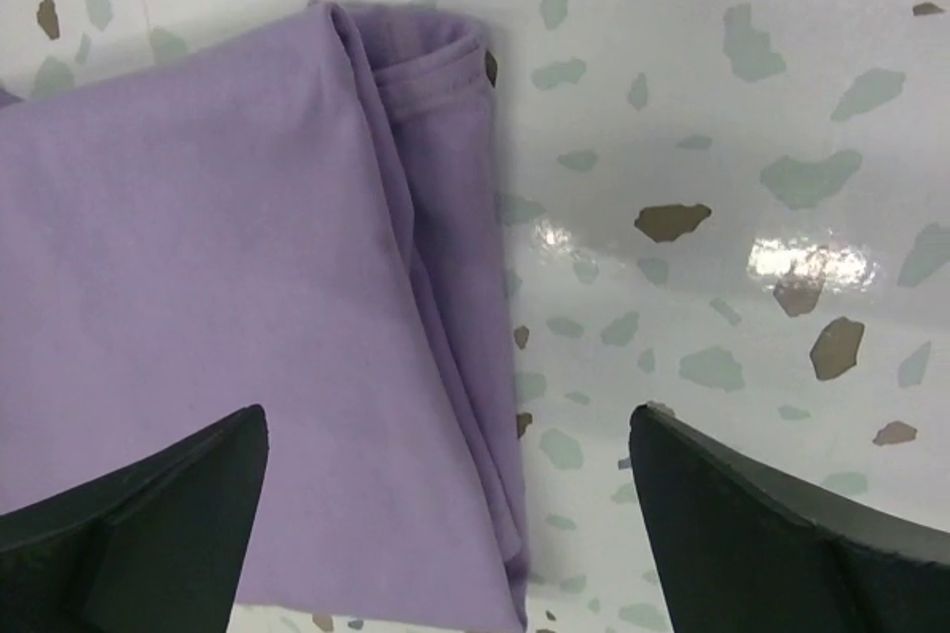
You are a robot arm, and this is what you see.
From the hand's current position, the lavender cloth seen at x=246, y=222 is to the left.
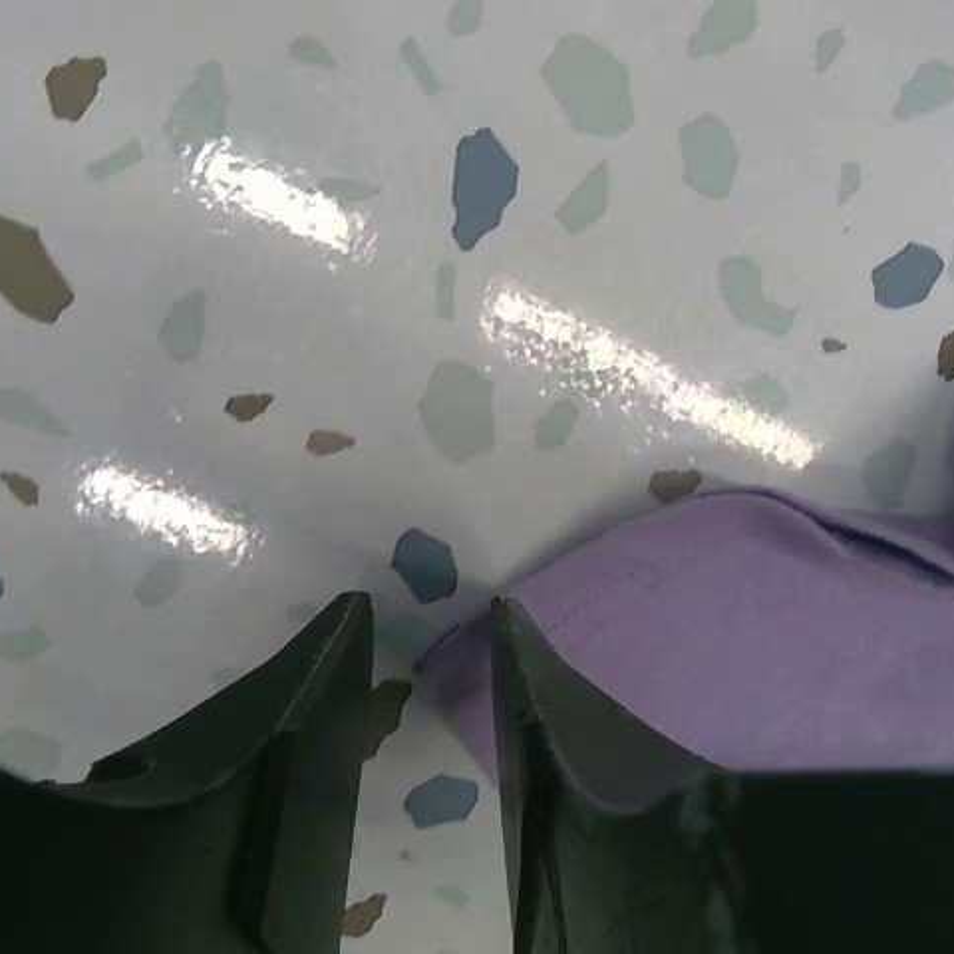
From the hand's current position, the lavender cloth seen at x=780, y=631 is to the right.
